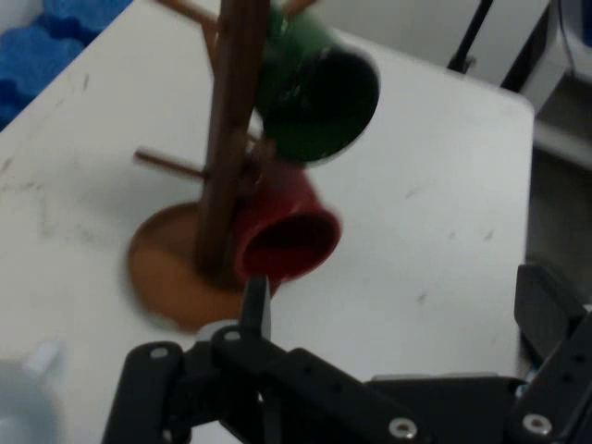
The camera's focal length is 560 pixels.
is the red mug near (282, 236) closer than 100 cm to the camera Yes.
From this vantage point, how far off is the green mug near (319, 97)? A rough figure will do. 43 cm.
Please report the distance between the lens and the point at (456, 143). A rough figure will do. 77 cm.
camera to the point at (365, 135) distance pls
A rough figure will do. 74 cm.
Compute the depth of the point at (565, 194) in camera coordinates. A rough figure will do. 173 cm.
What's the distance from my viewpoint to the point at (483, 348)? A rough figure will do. 57 cm.
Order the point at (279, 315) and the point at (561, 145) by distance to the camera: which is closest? The point at (279, 315).
